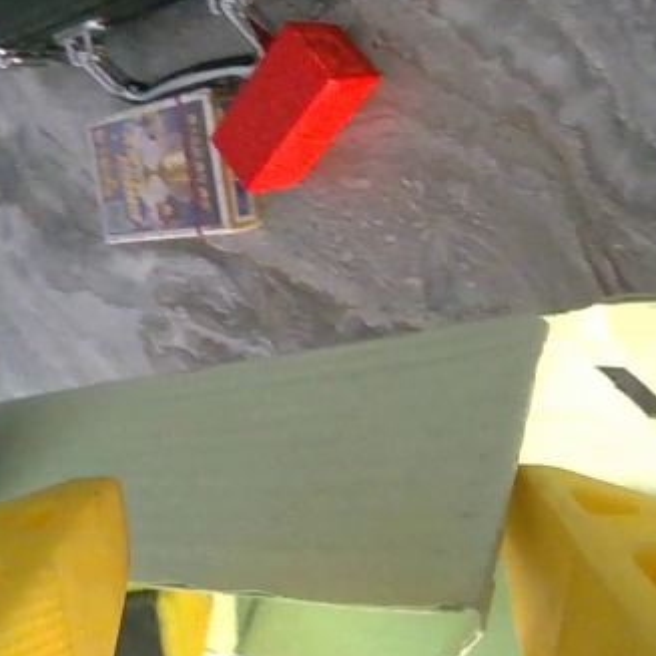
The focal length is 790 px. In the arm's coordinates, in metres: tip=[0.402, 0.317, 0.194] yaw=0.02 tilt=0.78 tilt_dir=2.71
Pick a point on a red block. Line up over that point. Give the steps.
Red block: at (295, 105)
Spot straight below the gripper: (366, 480)
Offset right in the image ≈ -0.129 m
Offset up in the image ≈ 0.051 m
Image right, in the arm's axes = (cos(yaw), sin(yaw)) = (cos(0.02), sin(0.02)) = (1.000, 0.020)
Image up, in the arm's axes = (-sin(yaw), cos(yaw)) = (-0.020, 1.000)
Move = offset right * image right + offset up * image up = -0.129 * (1.000, 0.020) + 0.051 * (-0.020, 1.000) = (-0.130, 0.048) m
Target = tip + move = (0.402, 0.317) + (-0.130, 0.048) = (0.272, 0.365) m
Length of the move = sqrt((-0.130)^2 + 0.048^2) = 0.139 m
Lined up before moving (within 0.02 m)? 0.139 >= 0.02, so no
